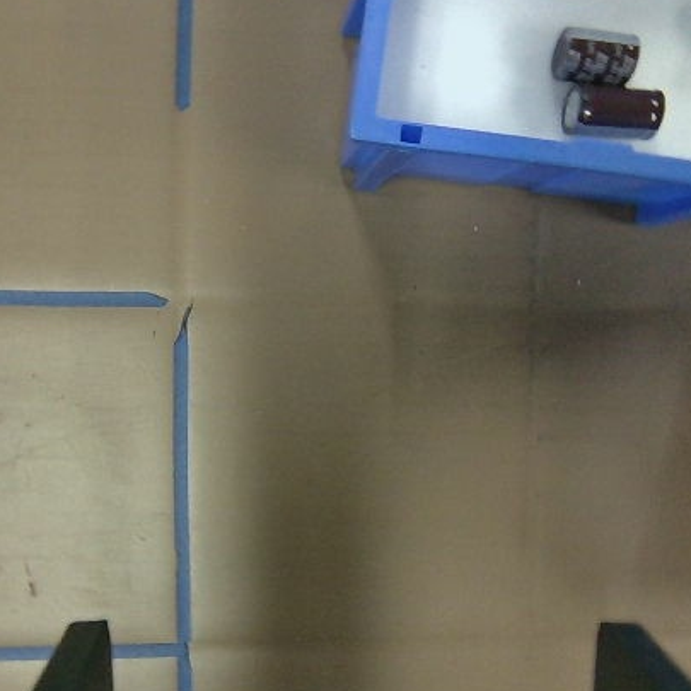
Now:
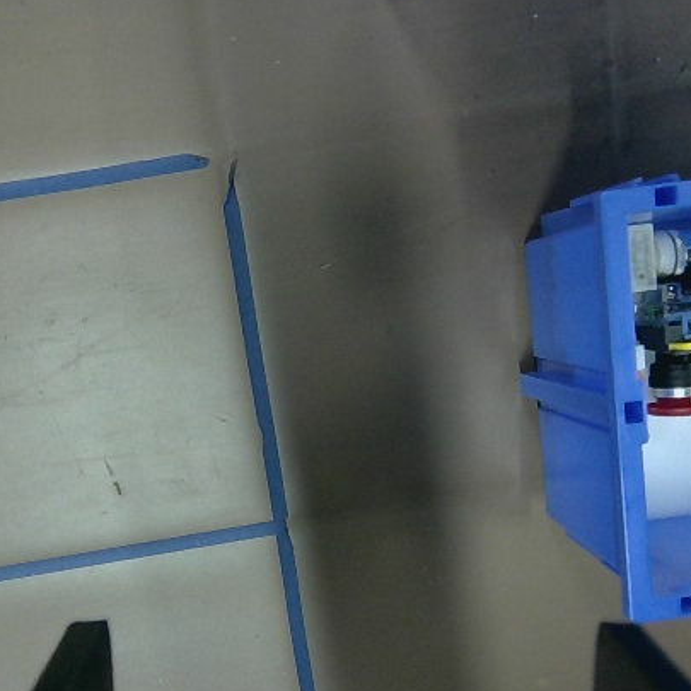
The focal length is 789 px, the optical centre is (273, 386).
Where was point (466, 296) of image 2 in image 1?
[384, 459]
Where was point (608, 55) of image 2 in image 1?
[535, 269]
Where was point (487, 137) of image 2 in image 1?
[420, 322]
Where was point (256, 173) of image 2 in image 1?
[210, 319]
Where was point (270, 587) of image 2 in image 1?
out of view
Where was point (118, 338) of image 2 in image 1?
[57, 447]
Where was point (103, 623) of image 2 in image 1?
on the gripper
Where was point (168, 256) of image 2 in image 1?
[117, 380]
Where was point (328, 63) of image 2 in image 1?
[288, 236]
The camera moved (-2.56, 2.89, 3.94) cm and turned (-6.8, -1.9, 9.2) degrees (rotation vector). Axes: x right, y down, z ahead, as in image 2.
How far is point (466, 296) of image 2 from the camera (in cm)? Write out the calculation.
Same point in image 1: (384, 459)
Lens distortion: small
Corrected for the turn = (384, 459) rotated by (6.8, 1.9, -9.2) degrees = (413, 345)
Disparity in x = 413 - 466 = -53 px
Pixels from centre = 413 - 273 = 140 px
Depth = (focal length × move right - pixels from centre × move ahead) / disparity = (789 × (-2.56) - 140 × 3.94) / (-53) = (-2019.84 - 551.6) / (-53) = -2571.44 / (-53) = 48.5 cm
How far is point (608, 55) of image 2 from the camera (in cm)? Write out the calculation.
Same point in image 1: (535, 269)
Lens distortion: small
Corrected for the turn = (535, 269) rotated by (6.8, 1.9, -9.2) degrees = (541, 125)
Disparity in y = 125 - 55 = 70 px
Pixels from centre = 125 - 386 = -261 px
Depth = (focal length × move down - pixels from centre × move ahead) / disparity = (789 × 2.89 - (-261) × 3.94) / 70 = (2280.21 - (-1028.34)) / 70 = 3308.55 / 70 = 47.3 cm
